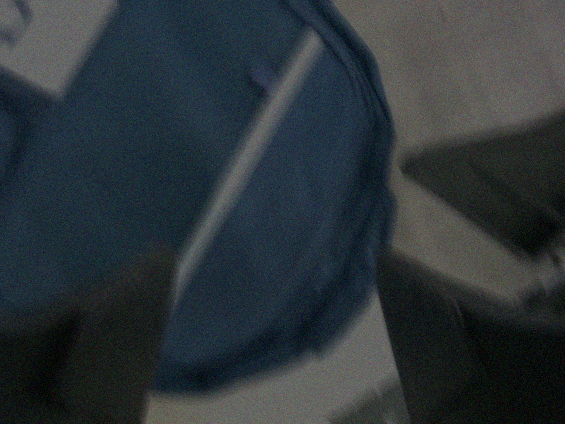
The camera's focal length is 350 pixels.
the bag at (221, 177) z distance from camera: 223 mm
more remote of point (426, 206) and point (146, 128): point (426, 206)
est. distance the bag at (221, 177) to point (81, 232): 87 mm
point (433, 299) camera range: 94 mm
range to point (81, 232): 196 mm
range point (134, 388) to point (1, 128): 165 mm
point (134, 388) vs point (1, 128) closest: point (134, 388)
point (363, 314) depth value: 331 mm
